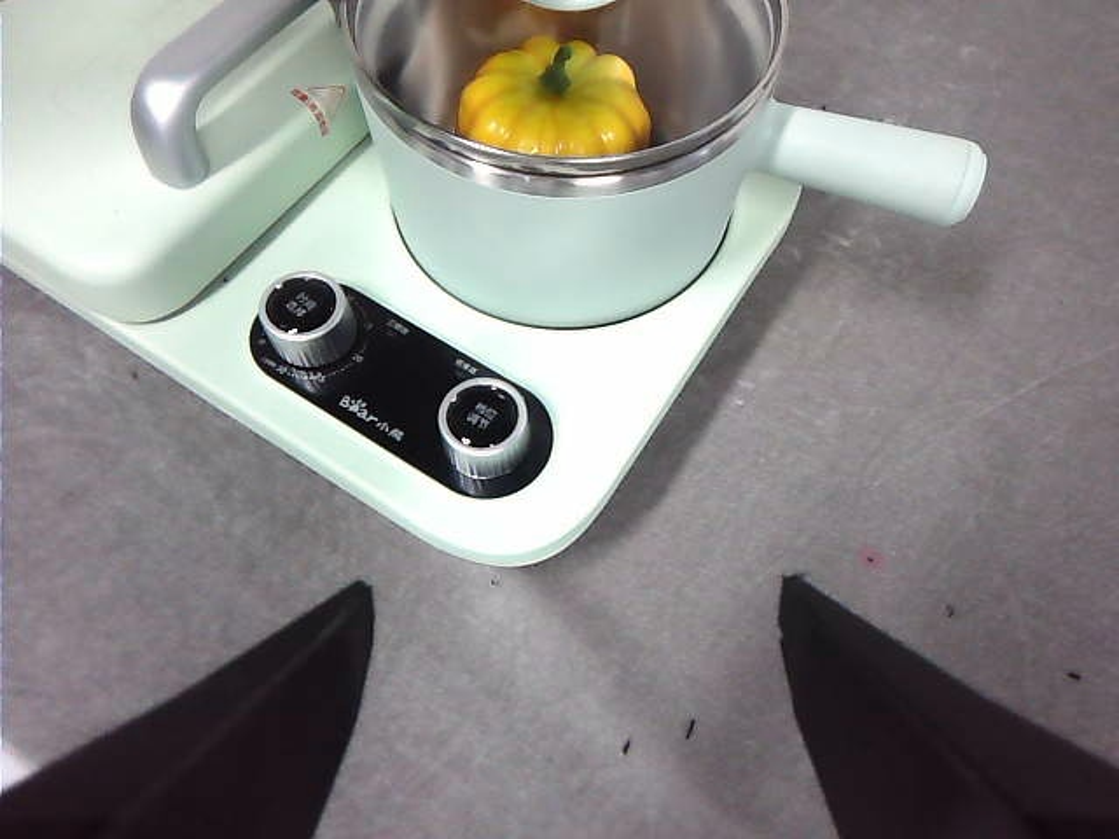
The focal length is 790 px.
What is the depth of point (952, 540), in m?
0.350
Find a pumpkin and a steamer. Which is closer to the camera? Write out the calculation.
Pumpkin: at (555, 104), depth ≈ 31.5 cm
Steamer: at (577, 236), depth ≈ 27.6 cm
Depths: 27.6 < 31.5
Answer: steamer
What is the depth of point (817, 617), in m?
0.105
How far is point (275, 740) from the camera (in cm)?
9.1
